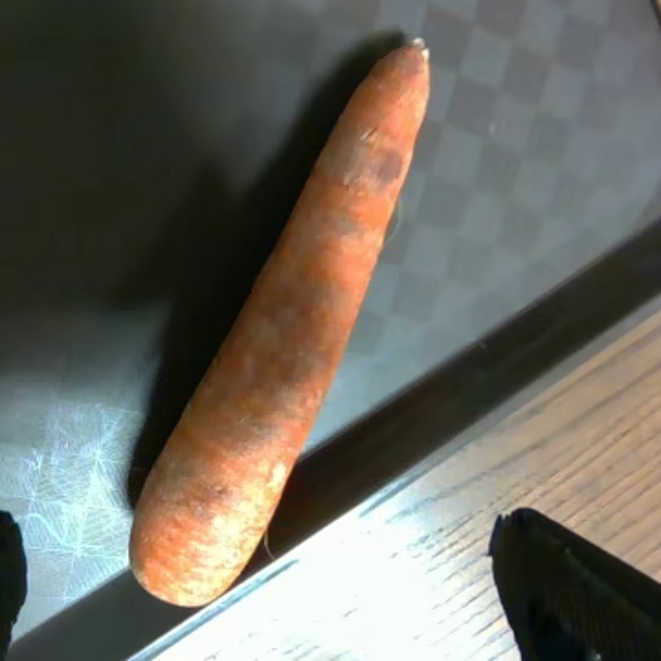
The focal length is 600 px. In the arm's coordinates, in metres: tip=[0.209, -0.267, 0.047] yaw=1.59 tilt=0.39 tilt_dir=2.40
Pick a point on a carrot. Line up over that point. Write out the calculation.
Carrot: at (221, 470)
Where the gripper would land: (215, 477)
Error right in the picture ~ 0.001 m
Error up in the picture ~ 0.001 m
Picture right, in the arm's axes = (cos(yaw), sin(yaw)) = (cos(1.59), sin(1.59)) = (-0.019, 1.000)
Picture up, in the arm's axes = (-sin(yaw), cos(yaw)) = (-1.000, -0.019)
Move = error right * picture right + error up * picture up = 0.001 * (-0.019, 1.000) + 0.001 * (-1.000, -0.019) = (-0.001, 0.001) m
Target = tip + move = (0.209, -0.267) + (-0.001, 0.001) = (0.208, -0.266) m
Distance to move = sqrt((-0.001)**2 + 0.001**2) = 0.001 m
Lined up already (within 0.02 m)? 0.001 < 0.02, so yes
